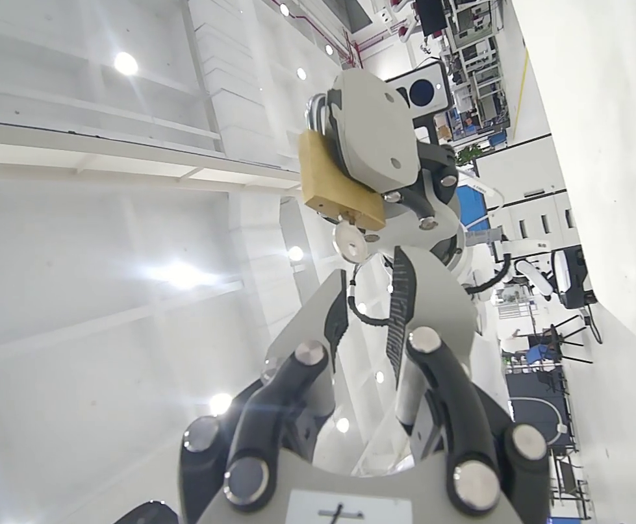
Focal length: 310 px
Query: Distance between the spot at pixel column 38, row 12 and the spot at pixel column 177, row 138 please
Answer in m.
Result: 1.47
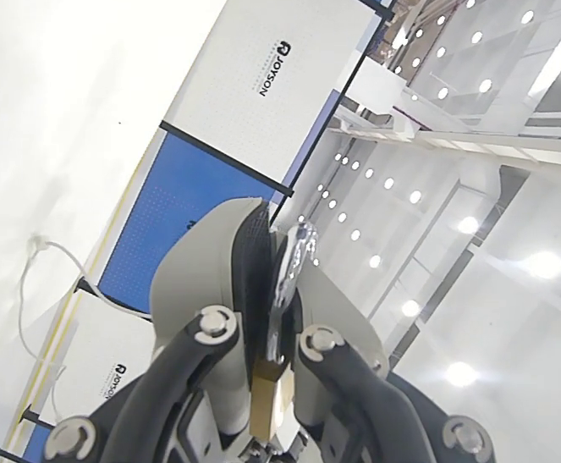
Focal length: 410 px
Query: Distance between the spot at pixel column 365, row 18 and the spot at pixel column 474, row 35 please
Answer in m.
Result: 11.13
